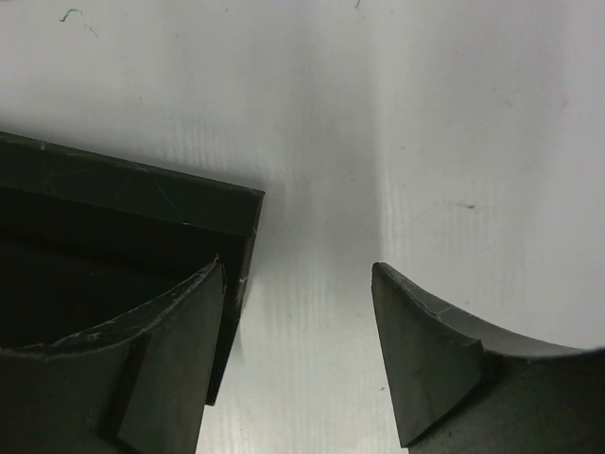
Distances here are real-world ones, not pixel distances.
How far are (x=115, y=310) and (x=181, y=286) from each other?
0.087 m

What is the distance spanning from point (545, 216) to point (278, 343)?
0.152 meters

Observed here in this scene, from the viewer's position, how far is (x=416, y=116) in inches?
6.84

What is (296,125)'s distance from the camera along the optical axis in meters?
0.176

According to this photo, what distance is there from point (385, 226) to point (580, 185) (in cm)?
9.7

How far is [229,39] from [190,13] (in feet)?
0.067

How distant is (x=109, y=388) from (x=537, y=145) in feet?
0.643

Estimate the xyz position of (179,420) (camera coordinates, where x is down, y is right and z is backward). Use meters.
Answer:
(0.050, -0.032, -0.095)

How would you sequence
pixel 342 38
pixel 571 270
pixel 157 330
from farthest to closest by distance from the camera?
1. pixel 571 270
2. pixel 342 38
3. pixel 157 330

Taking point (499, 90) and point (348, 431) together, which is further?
point (348, 431)

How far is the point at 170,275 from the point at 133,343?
0.360ft

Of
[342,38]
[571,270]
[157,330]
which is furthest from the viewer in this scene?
[571,270]

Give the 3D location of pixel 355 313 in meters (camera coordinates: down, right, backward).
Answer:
(0.045, 0.028, -0.195)

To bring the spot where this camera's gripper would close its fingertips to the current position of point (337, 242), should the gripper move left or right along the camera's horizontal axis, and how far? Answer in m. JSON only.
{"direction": "right", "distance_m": 0.020}

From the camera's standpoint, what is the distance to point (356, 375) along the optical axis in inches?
7.98

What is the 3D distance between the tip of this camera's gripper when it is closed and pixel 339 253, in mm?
44

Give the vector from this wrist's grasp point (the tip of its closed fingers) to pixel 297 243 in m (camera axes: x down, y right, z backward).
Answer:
(-0.009, -0.001, -0.038)

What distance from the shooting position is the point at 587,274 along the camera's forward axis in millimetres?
188

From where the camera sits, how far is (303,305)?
195 mm

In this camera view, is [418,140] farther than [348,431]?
No

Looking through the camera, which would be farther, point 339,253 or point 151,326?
point 339,253

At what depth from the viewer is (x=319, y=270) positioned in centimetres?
19.1

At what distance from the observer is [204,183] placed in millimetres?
163

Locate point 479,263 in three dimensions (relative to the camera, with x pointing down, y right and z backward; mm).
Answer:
(18, 91, -188)

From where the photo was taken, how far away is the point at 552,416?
49mm

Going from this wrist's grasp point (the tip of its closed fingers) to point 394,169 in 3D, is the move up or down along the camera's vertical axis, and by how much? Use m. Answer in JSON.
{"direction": "up", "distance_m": 0.045}

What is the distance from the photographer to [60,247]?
17.3cm
